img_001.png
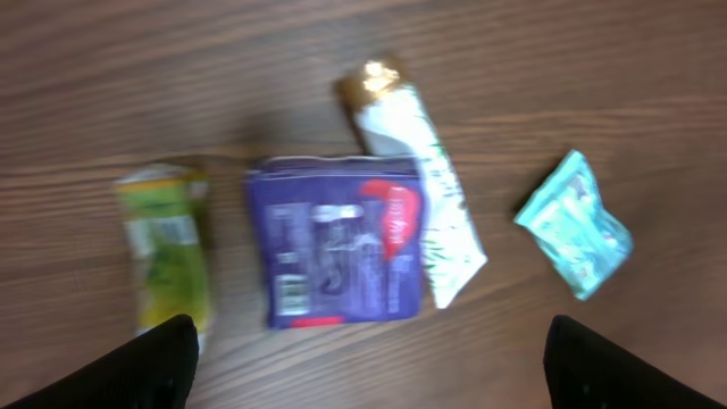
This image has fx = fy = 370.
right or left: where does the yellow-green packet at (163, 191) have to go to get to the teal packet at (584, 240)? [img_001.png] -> Right
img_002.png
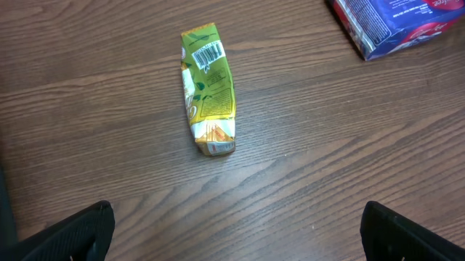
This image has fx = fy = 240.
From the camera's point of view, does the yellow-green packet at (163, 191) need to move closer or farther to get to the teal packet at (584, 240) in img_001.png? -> Farther
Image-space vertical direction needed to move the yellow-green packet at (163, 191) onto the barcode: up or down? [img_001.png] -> Down
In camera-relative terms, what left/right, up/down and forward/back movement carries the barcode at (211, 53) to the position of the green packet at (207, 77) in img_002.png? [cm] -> Left: 0.4 cm, then down: 2.4 cm, then forward: 0.0 cm
